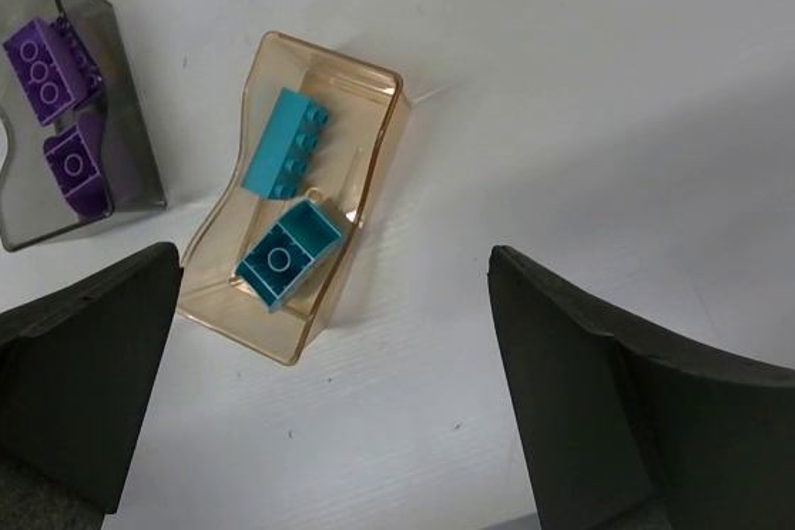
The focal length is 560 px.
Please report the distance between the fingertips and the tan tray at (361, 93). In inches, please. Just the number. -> 8
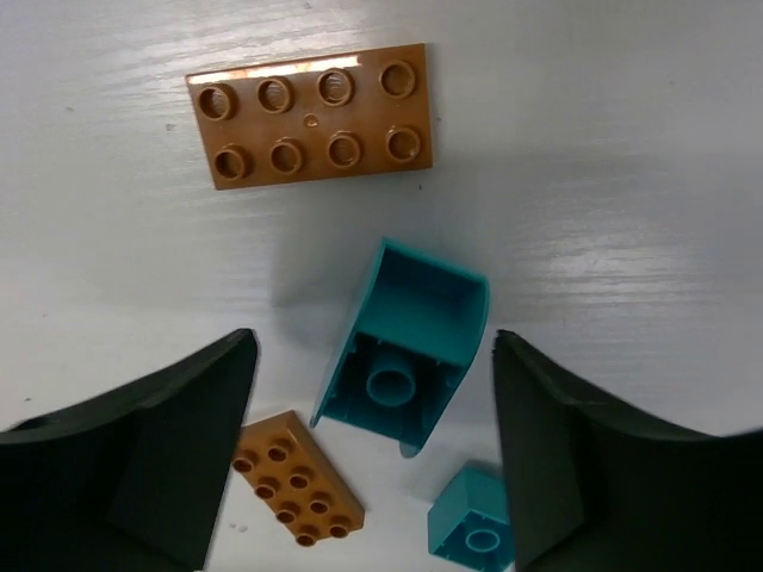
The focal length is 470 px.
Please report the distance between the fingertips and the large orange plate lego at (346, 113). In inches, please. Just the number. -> 3
